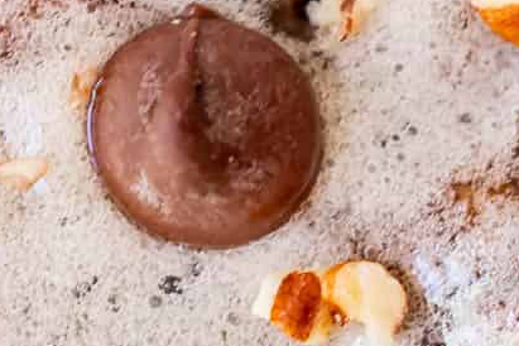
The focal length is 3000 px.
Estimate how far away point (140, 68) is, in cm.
13.8
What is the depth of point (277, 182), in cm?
13.9
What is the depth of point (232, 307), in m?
0.141
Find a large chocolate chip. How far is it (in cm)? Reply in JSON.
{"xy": [203, 130], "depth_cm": 13.7}
